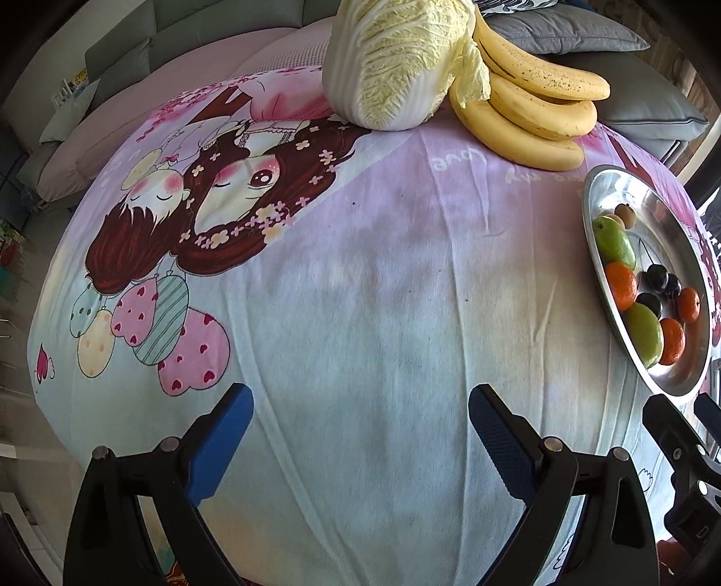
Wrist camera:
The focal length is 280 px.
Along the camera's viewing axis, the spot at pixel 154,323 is 0.173 m out.
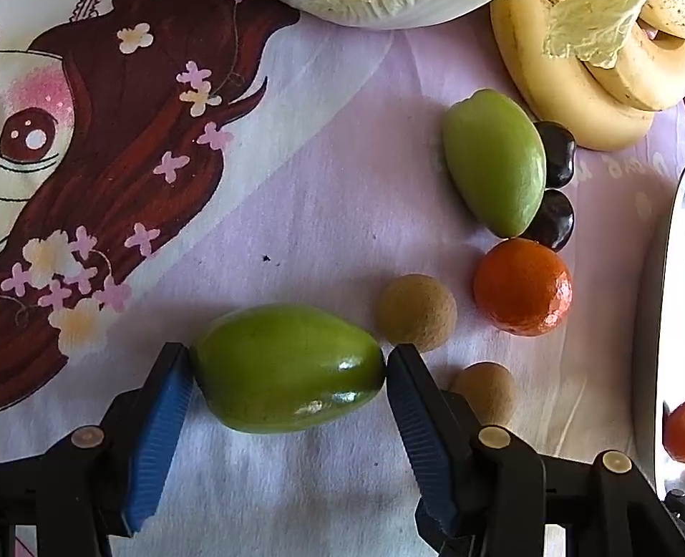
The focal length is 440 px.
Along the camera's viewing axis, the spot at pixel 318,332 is 0.112 m out.
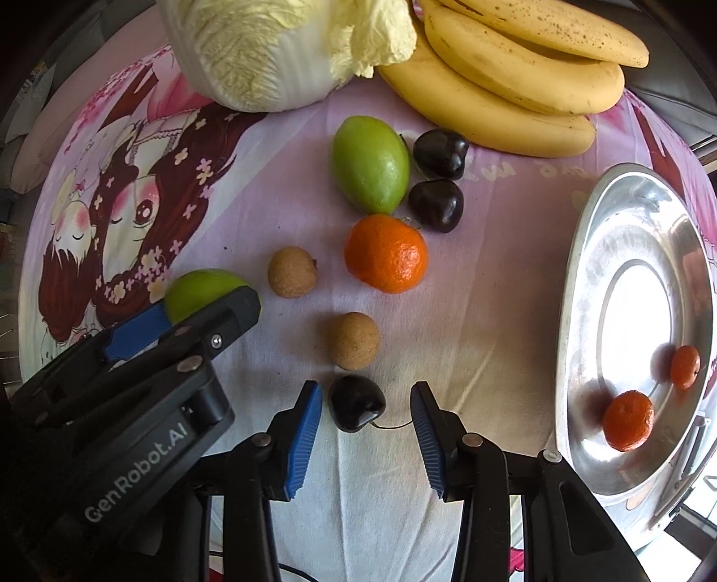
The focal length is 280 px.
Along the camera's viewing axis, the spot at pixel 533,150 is 0.124 m out.
